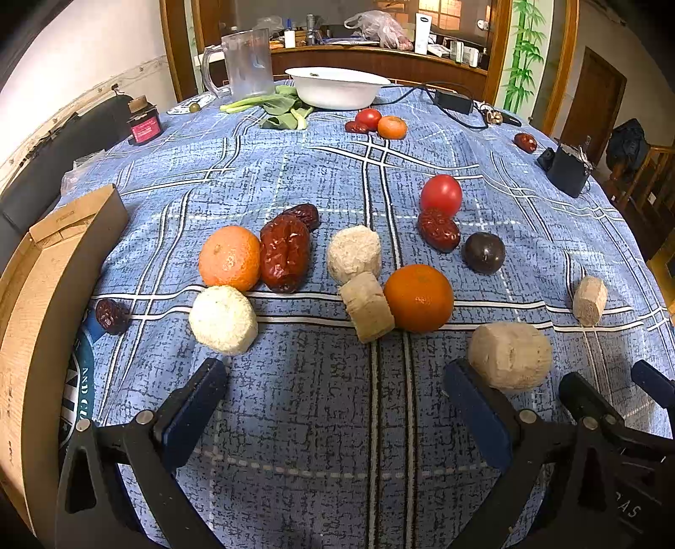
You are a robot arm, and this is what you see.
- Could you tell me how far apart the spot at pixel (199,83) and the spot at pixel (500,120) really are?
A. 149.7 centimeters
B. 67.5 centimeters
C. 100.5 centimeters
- A.
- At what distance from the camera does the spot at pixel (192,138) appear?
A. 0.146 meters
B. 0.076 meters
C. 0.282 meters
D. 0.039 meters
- C.
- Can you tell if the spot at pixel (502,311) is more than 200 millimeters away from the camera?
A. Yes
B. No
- B.
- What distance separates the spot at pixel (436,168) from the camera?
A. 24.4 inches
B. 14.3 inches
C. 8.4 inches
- C.
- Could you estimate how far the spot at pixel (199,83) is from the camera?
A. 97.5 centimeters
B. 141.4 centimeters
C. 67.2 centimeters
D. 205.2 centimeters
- A.
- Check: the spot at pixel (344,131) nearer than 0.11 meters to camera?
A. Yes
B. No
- B.
